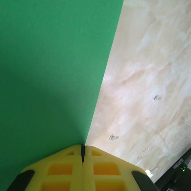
Does the paper near <28, 71> lie closer than 140 millimeters to the tips of the claw? Return a boolean.
True

